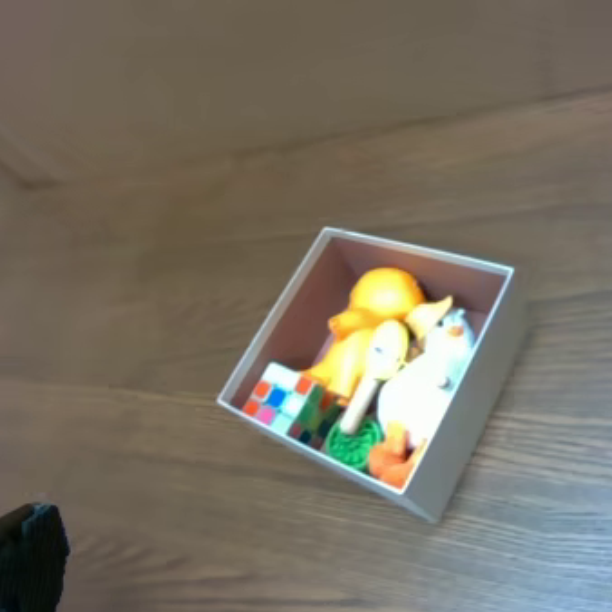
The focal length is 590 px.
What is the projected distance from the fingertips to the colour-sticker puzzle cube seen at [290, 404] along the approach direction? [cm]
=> 36.2 cm
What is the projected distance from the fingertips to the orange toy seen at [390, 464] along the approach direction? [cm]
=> 30.4 cm
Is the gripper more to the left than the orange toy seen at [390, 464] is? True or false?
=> true
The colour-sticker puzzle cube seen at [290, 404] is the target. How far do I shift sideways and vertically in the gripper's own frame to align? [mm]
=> 41 mm to the left; 204 mm down
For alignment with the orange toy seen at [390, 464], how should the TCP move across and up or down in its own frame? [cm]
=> 4.1 cm to the right; 22.2 cm down
